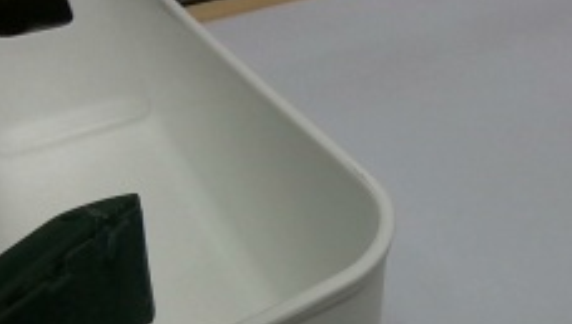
[INFO] depth of the bin at 249,164: 18.5 cm
[INFO] the spot at 445,300 or the spot at 432,197 farther away: the spot at 432,197
[INFO] closer: the spot at 56,247 or the spot at 3,204: the spot at 56,247
[INFO] the spot at 94,259 camera distance: 7.5 cm
[INFO] closer one (the spot at 415,84, the spot at 237,244): the spot at 237,244
